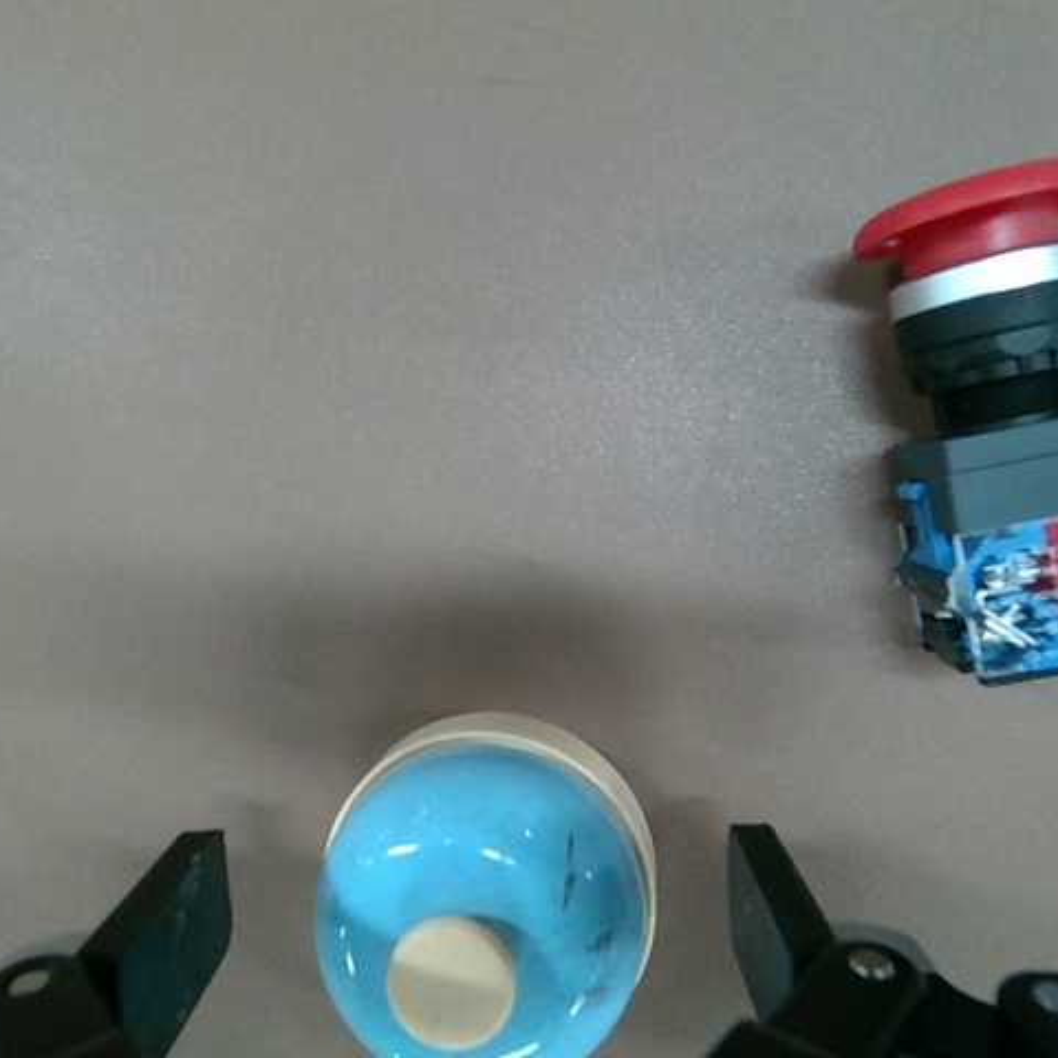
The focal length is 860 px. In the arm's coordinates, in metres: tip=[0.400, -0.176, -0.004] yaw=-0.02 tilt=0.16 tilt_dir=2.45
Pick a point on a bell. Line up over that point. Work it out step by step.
Bell: at (486, 918)
Spot straight below the gripper: (477, 842)
Error right in the image: about 0.007 m
Error up in the image: about 0.000 m
Image right, in the arm's axes = (cos(yaw), sin(yaw)) = (cos(-0.02), sin(-0.02)) = (1.000, -0.020)
Image up, in the arm's axes = (-sin(yaw), cos(yaw)) = (0.020, 1.000)
Move = error right * image right + error up * image up = 0.007 * (1.000, -0.020) + 0.000 * (0.020, 1.000) = (0.007, 0.000) m
Target = tip + move = (0.400, -0.176) + (0.007, 0.000) = (0.407, -0.176) m
Length of the move = sqrt(0.007^2 + 0.000^2) = 0.007 m
Lined up already (within 0.02 m)? 0.007 < 0.02, so yes
